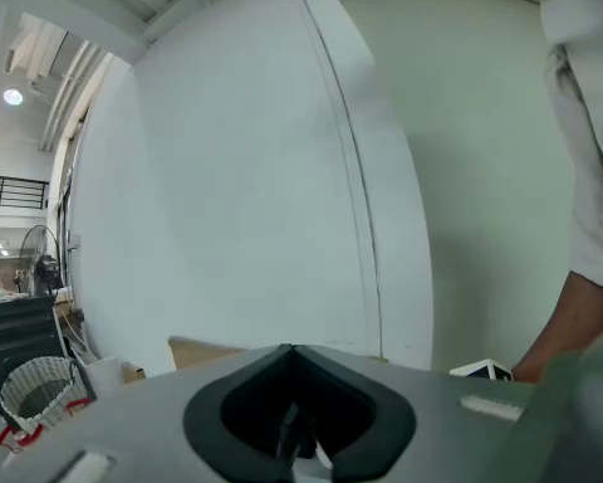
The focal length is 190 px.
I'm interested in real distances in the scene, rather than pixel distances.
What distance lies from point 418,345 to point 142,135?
1.182 m

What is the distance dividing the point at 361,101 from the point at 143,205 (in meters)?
0.778

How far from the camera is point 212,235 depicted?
1.538 feet

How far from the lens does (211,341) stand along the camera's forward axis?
0.460 meters

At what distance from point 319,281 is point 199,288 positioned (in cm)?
34.6

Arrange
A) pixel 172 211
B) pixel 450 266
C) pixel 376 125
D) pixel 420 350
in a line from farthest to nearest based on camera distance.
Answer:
pixel 172 211, pixel 450 266, pixel 376 125, pixel 420 350

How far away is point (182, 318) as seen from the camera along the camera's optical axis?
500 millimetres

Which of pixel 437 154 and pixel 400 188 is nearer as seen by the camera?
pixel 400 188

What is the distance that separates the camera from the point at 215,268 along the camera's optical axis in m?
0.462

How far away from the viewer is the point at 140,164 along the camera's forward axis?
0.609 m

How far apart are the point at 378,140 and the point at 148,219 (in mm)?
748

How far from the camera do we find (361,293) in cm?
34.7

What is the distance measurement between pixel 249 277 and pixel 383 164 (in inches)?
14.71

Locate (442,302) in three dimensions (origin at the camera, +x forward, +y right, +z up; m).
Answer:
(0.416, 0.367, -0.151)

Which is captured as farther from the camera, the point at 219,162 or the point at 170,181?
the point at 170,181

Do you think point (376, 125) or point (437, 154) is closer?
point (376, 125)

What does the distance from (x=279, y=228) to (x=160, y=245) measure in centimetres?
44.8

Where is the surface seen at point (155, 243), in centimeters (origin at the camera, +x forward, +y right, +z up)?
(55.0, -50.6, 0.0)

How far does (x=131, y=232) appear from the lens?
0.609 meters

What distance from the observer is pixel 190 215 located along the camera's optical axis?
498 mm

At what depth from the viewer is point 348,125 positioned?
1.185ft

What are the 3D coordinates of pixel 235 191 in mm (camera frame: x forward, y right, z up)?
(451, -163, 126)

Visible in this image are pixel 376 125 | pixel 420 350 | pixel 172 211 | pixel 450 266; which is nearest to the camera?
pixel 420 350
